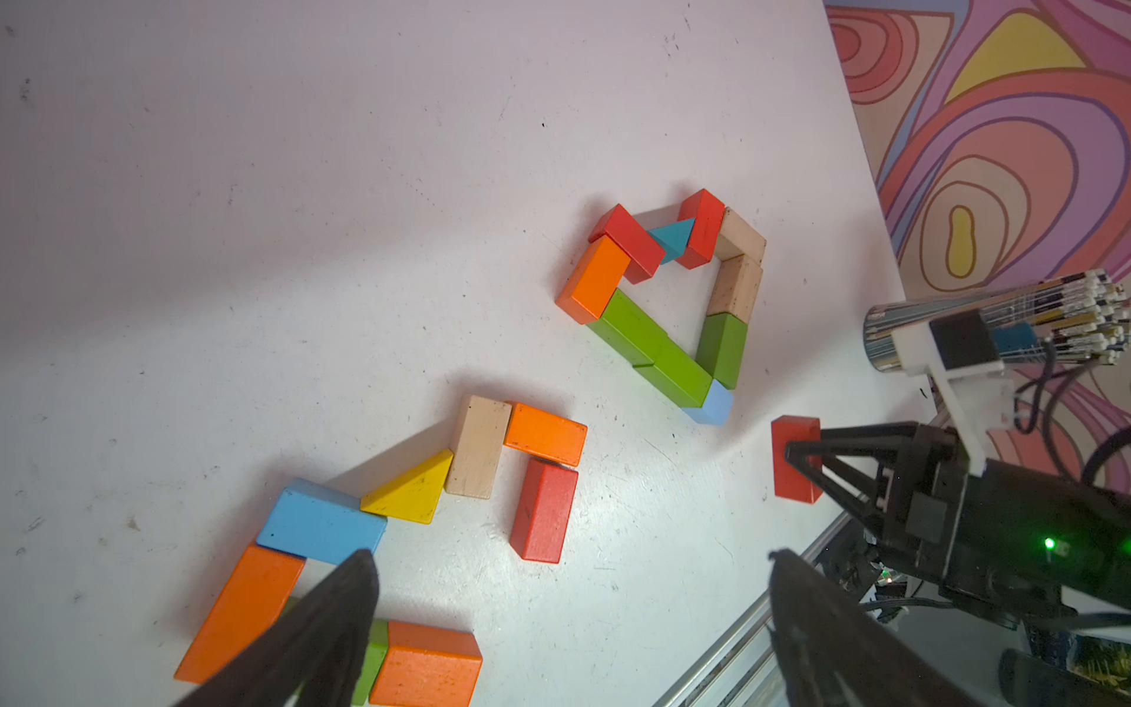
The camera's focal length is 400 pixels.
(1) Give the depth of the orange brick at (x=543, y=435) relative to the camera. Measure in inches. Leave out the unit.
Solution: 11.0
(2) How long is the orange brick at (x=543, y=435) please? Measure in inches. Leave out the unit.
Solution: 2.3
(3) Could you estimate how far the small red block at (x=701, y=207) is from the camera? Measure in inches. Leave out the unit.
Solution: 14.4
